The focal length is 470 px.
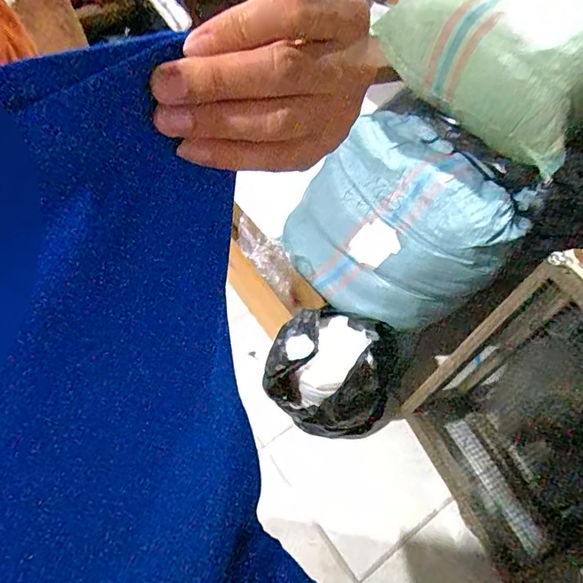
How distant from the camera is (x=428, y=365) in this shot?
1.262 meters

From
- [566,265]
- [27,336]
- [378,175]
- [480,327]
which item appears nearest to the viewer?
[27,336]

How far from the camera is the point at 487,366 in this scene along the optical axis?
1.227 metres

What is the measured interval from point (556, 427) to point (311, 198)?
872mm

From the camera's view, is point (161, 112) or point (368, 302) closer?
point (161, 112)

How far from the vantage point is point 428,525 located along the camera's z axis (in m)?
1.164

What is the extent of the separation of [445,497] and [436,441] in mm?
138

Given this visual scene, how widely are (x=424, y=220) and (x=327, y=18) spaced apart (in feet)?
3.032

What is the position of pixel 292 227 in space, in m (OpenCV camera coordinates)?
(0.003, -0.197, 1.437)

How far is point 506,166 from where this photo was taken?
112.5 centimetres

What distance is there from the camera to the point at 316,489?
1267 mm

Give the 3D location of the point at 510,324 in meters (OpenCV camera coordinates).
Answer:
(0.549, 0.083, 1.163)

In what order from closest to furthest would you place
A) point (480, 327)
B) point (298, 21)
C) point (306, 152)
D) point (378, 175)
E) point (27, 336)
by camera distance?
point (298, 21), point (306, 152), point (27, 336), point (480, 327), point (378, 175)

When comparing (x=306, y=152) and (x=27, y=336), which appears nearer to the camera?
(x=306, y=152)

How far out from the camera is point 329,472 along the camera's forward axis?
128.6 cm

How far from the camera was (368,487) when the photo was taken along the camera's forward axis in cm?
124.6

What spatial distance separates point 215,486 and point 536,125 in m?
1.006

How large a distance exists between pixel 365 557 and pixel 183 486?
90.4 cm

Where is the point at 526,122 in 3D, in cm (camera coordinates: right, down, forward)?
(52.2, -37.6, 103.3)

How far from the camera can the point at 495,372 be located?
121.7 cm

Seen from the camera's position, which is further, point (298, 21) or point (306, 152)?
point (306, 152)

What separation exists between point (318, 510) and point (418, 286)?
0.645m

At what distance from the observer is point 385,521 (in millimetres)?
1192
